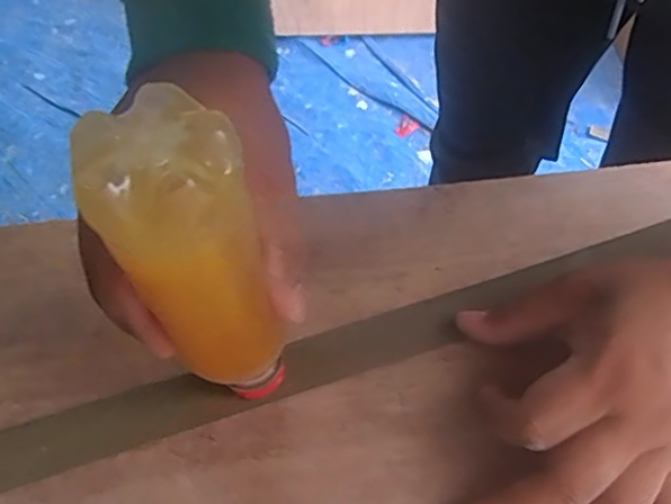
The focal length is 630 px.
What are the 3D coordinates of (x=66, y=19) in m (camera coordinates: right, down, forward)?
(-0.629, -0.545, 1.486)

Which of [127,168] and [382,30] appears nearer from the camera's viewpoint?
[127,168]

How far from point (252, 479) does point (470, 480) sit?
3.98 inches

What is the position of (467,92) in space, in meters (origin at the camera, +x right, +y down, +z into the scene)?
(0.132, -0.159, 0.634)

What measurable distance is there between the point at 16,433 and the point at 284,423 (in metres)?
0.13

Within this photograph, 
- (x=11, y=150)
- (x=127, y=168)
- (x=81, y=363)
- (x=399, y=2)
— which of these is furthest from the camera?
(x=399, y=2)

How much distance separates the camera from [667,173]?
0.40 meters

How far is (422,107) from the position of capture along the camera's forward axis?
4.284ft

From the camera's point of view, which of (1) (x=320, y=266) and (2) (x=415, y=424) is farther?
(1) (x=320, y=266)

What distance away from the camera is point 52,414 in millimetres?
318

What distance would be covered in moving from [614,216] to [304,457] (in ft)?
0.76

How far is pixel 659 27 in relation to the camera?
1.467 feet

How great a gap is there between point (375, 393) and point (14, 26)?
4.935 ft

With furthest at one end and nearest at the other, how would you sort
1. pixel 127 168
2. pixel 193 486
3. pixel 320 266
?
pixel 320 266
pixel 193 486
pixel 127 168

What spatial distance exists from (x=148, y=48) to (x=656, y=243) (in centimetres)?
28.3

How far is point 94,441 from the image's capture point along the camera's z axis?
310 mm

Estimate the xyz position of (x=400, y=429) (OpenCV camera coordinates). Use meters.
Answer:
(0.032, 0.087, 0.311)

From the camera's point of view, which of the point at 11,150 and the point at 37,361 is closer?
the point at 37,361

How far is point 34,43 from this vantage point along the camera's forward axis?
4.754 feet

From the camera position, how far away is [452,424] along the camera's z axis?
12.18 inches

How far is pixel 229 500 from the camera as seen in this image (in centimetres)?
29.3

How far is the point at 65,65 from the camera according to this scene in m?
1.42

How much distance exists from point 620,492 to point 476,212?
0.18m
